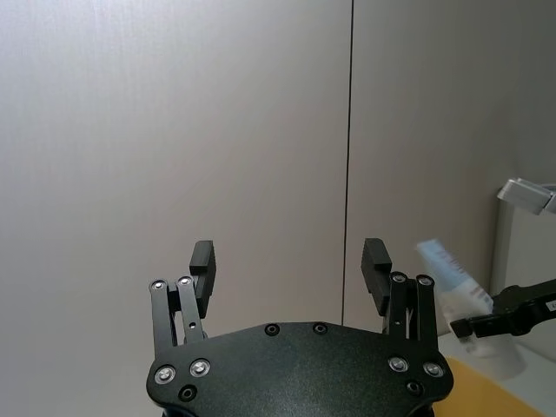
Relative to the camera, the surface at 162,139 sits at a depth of 18.8 inches.
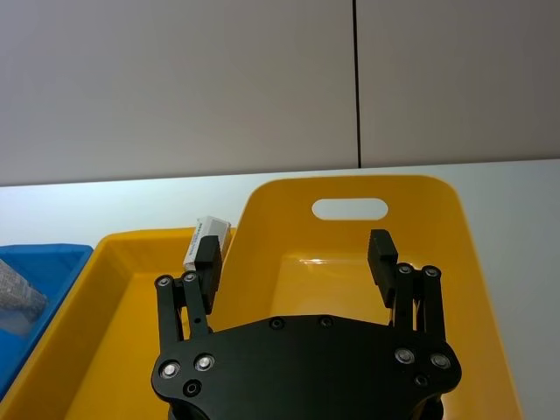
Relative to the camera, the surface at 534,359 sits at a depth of 12.5 inches.
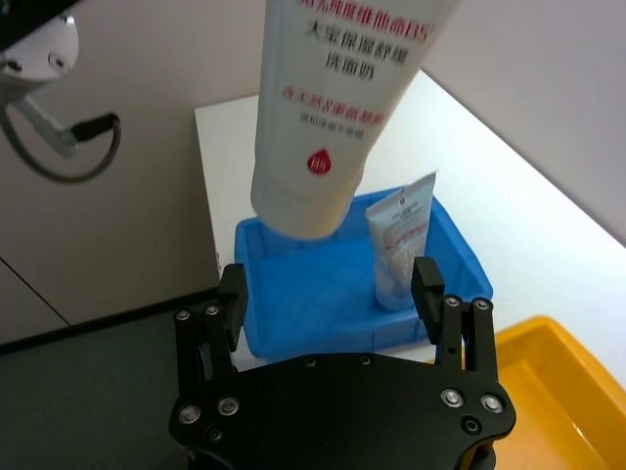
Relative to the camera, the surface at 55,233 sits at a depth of 38.6 inches.
